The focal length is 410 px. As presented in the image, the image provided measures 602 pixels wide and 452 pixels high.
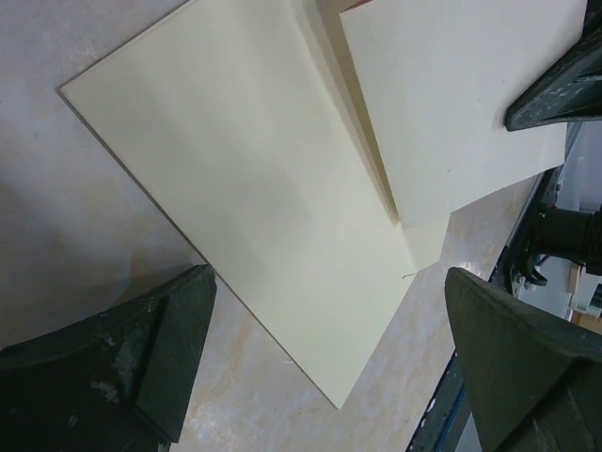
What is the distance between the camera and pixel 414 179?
223 mm

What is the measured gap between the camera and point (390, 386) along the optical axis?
29.8 cm

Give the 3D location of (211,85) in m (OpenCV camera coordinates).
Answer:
(-0.031, -0.049, 0.143)

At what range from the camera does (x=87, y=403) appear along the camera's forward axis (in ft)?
0.250

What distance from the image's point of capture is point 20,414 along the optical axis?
6.1cm

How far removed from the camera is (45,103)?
10.9 cm

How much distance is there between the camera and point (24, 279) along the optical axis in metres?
0.114

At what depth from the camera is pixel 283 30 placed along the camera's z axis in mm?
162

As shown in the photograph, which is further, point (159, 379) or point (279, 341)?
point (279, 341)

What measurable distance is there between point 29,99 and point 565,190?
74.5cm

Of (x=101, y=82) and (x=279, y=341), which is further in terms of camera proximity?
(x=279, y=341)

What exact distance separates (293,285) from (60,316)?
0.326ft

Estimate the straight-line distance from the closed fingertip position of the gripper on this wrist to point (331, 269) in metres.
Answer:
0.067

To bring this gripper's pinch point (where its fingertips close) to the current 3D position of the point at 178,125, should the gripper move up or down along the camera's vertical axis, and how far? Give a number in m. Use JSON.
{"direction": "up", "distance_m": 0.052}

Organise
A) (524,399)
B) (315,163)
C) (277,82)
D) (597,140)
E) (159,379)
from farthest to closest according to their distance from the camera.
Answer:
(597,140) > (315,163) > (277,82) > (159,379) > (524,399)

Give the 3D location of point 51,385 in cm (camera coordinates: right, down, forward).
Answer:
(-4.0, 2.5, 6.7)

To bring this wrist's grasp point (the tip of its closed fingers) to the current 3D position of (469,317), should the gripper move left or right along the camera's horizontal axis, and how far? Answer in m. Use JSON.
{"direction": "right", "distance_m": 0.042}

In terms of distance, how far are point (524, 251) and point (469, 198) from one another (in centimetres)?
30.7

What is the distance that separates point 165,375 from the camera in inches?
4.33

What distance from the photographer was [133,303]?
107mm

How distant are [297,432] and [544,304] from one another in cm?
64.2

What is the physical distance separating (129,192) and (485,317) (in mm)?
112

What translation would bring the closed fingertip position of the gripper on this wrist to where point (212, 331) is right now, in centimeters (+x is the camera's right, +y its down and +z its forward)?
(-4.4, 2.3, 1.5)

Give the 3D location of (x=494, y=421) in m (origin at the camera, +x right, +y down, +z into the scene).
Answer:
(0.050, 0.050, 0.101)

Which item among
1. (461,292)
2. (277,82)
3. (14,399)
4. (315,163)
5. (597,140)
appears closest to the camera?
(14,399)

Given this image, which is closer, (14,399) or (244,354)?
(14,399)
